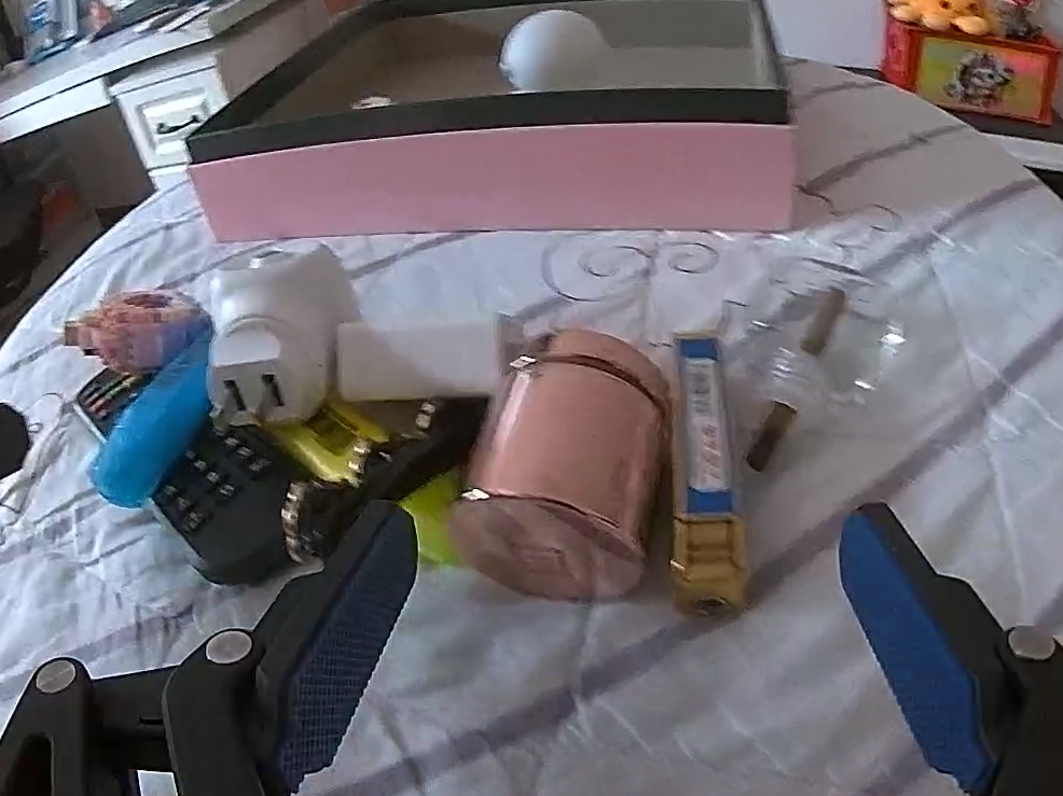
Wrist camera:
Query: How long do you think the rose-gold can is? Roughly is fine. Say it as you would aloud.
Result: Six centimetres.
Query: Does the rose-gold can surpass 6.5 centimetres in width? Return a boolean.
Result: False
Query: What's the spatial distance between the rose-gold can located at (550, 517) and the toy box located at (951, 70)? Roughly is fine. Say it as you would aloud.
Result: One hundred eighteen centimetres.
